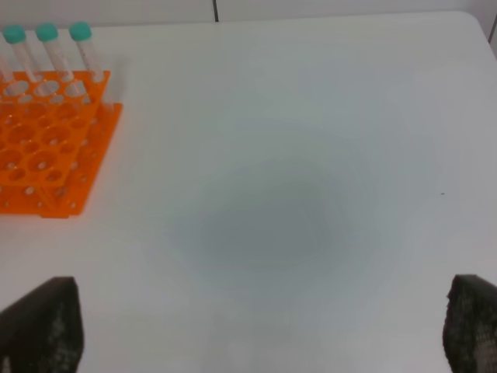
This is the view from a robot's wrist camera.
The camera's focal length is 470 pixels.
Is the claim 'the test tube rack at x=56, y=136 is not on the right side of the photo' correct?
yes
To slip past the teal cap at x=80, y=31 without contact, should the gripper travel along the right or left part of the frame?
right
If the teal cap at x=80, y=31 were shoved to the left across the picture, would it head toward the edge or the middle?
the edge
